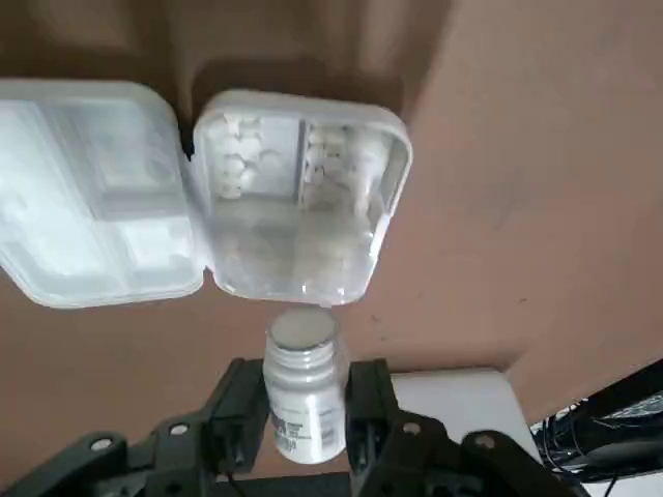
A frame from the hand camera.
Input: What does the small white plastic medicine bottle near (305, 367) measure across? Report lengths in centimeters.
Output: roughly 2.5 centimeters
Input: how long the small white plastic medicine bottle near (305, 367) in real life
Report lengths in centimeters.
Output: roughly 5.4 centimeters
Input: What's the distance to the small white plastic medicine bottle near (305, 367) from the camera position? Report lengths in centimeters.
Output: roughly 12.0 centimeters
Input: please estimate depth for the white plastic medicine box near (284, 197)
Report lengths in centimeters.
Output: roughly 16.0 centimeters
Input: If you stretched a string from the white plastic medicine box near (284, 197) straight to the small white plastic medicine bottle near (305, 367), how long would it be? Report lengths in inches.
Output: roughly 2.8 inches
